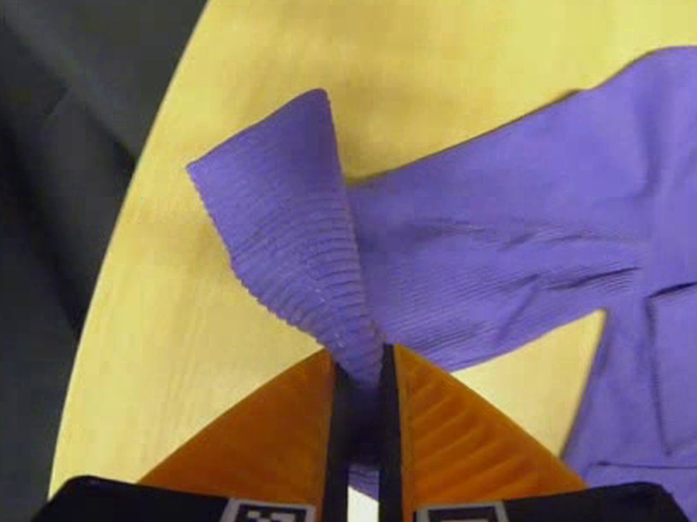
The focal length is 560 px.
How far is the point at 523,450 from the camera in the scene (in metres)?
0.103

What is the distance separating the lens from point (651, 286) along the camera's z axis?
11.70 inches

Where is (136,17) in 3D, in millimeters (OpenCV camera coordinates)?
(-267, -325, 573)

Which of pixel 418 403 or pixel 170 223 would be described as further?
pixel 170 223

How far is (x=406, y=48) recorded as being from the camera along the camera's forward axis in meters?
0.336

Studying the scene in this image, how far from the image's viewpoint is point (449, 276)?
302 mm

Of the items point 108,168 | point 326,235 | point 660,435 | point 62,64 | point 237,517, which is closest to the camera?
point 237,517

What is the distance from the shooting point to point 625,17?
33.3cm

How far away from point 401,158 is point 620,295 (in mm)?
164

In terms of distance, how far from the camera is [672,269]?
29.4cm

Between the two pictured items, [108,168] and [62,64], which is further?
[108,168]

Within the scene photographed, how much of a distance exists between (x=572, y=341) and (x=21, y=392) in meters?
0.680

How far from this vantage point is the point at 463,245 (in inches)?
11.90

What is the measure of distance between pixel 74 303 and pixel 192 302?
0.572 m

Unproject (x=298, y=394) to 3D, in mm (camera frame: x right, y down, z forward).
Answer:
(-12, 38, 132)

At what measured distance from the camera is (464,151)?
1.017 ft

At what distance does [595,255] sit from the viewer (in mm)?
299

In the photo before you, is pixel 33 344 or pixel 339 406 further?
pixel 33 344

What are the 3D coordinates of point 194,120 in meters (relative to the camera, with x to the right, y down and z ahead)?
(-0.101, -0.100, 0.333)

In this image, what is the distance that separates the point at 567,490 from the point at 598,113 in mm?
297

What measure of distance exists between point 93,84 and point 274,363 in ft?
1.820

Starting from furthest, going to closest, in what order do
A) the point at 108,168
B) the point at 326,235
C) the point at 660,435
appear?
1. the point at 108,168
2. the point at 660,435
3. the point at 326,235

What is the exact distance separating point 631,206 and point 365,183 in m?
0.165
